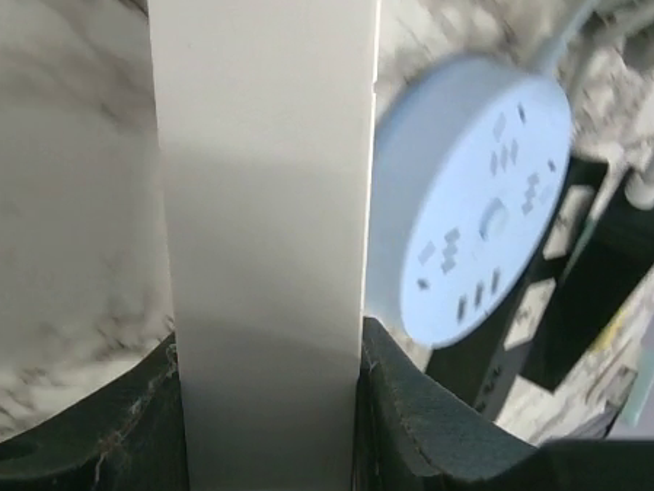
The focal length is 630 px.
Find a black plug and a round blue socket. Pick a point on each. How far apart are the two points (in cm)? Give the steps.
Black plug: pixel (631, 236), depth ≈ 28.0 cm
Round blue socket: pixel (477, 127), depth ≈ 19.7 cm
Difference across the image ≈ 9.6 cm
Depth difference = 28.0 - 19.7 = 8.3 cm
Straight-line distance = √(difference across the image² + depth difference²) = √(9.6² + 8.3²) = 12.7 cm
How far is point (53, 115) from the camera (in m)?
0.13
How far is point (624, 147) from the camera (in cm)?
40.4
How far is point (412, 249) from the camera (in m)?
0.20
